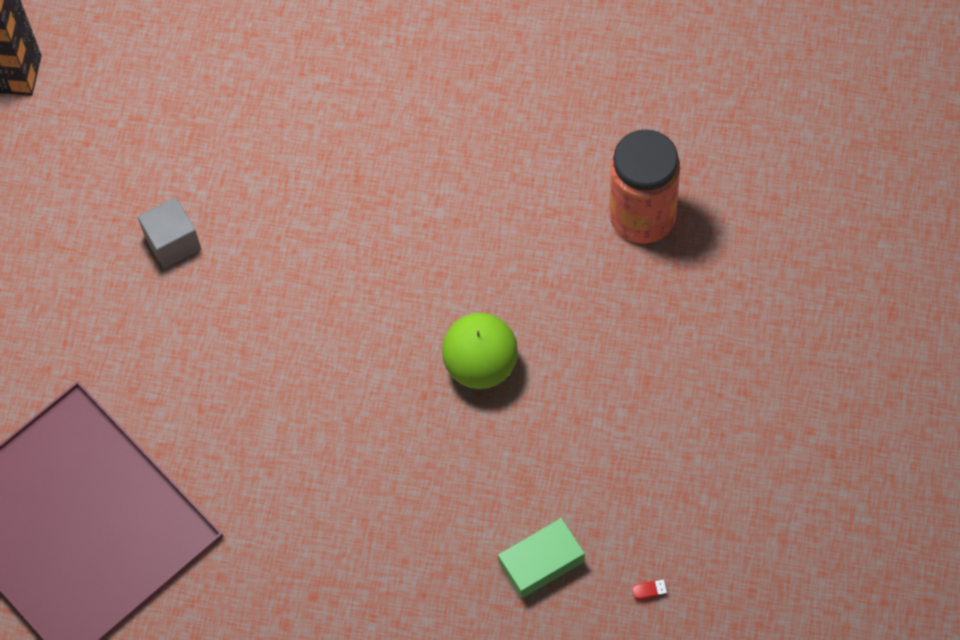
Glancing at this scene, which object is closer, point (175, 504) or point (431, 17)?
point (175, 504)

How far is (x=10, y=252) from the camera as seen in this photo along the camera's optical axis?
102.87 inches

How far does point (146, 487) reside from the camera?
248.4 centimetres

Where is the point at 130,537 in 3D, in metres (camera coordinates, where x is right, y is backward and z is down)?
(-0.360, -2.461, 0.224)

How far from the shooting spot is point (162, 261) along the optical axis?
2.58 m

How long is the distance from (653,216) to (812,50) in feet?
1.03

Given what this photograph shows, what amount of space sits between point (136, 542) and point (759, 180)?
2.555 feet

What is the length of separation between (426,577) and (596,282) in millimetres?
378

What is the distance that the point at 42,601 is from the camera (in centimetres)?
243.4

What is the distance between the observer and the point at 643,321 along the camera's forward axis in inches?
100.35

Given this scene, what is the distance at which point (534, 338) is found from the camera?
2545 mm

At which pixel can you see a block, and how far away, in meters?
(541, 558), 2.411 meters

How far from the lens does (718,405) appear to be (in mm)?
2504

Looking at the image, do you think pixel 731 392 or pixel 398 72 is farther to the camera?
pixel 398 72

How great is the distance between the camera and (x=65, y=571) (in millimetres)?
2447

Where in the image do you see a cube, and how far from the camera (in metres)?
(169, 232), 2.563 metres

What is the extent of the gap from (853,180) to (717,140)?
15.6 centimetres

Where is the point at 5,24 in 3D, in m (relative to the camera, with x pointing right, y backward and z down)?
(-0.510, -2.569, -0.318)
